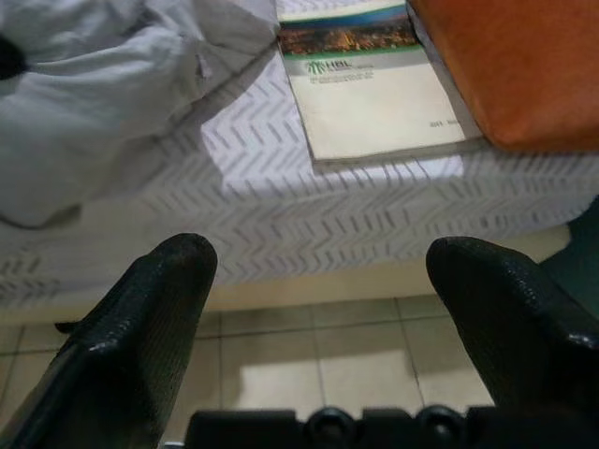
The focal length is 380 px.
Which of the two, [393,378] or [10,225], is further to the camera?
[393,378]

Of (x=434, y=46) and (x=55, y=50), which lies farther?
(x=434, y=46)

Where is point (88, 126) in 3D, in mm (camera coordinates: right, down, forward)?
(-137, -61, 245)

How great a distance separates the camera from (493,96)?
14.77 inches

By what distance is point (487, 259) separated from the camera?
0.262 ft

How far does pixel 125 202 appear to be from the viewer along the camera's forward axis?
39.2 centimetres

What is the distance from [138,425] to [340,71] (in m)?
0.479

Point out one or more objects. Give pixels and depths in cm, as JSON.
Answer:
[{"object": "mattress", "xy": [328, 201], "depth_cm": 42.8}, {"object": "tiled floor", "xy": [309, 366], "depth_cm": 70.4}]

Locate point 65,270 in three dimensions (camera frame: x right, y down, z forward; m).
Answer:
(-0.282, 0.060, 0.452)

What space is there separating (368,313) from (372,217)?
1.208 ft

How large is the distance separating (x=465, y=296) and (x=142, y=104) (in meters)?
0.241

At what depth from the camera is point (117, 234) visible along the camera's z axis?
43.0cm

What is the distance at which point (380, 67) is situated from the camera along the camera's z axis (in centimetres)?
48.8

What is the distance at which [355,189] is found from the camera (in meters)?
0.421

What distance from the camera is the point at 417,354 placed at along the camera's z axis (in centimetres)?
72.8

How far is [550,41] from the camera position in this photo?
366 mm

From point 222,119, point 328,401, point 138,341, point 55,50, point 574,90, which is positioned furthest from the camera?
point 328,401

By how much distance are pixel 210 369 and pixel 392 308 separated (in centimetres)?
37.7
